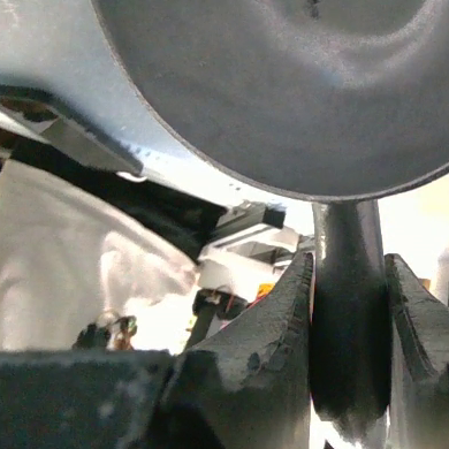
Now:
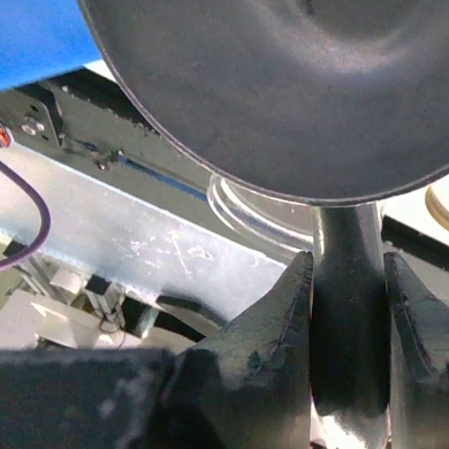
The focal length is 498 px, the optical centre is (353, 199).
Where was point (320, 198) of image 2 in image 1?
moved
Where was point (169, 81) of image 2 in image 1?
moved
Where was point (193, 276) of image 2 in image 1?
[22, 17]
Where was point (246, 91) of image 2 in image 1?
moved
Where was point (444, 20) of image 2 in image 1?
moved
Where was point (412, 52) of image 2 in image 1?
moved
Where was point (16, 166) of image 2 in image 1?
out of view
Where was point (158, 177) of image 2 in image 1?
out of view
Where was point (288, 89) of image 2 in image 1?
moved
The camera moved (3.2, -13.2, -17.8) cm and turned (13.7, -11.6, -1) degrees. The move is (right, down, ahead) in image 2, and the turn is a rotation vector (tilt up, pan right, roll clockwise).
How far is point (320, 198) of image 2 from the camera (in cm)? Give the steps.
Match in image 1: it moved, so can't triangulate
Depth by eye ≈ 9.4 cm
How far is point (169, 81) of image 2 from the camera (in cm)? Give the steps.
Match in image 1: it moved, so can't triangulate
Depth by eye ≈ 9.6 cm
